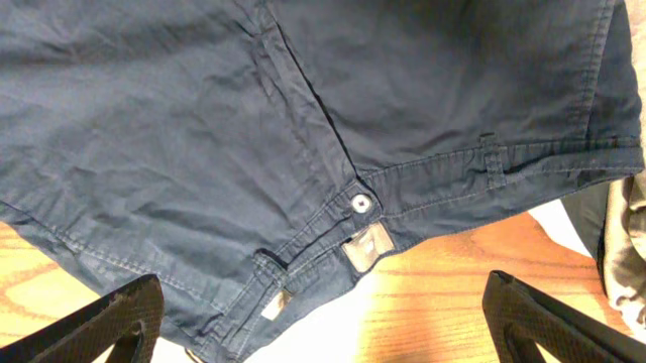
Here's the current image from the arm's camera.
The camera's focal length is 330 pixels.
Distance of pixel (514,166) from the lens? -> It's 27 centimetres away.
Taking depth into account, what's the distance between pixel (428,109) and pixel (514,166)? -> About 9 centimetres, straight-line.
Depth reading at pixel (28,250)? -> Roughly 29 centimetres from the viewpoint.
